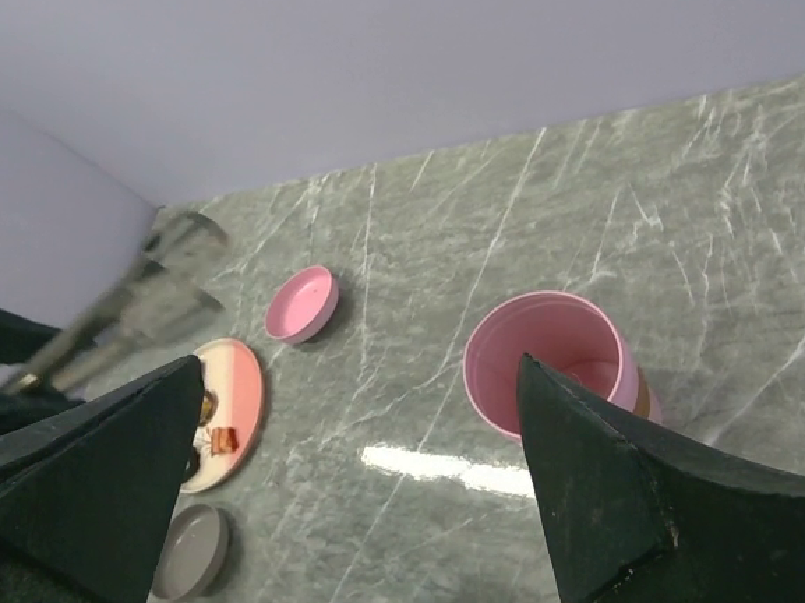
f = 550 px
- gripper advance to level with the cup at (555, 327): 17.5 centimeters
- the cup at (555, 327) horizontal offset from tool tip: right 14.3 centimeters
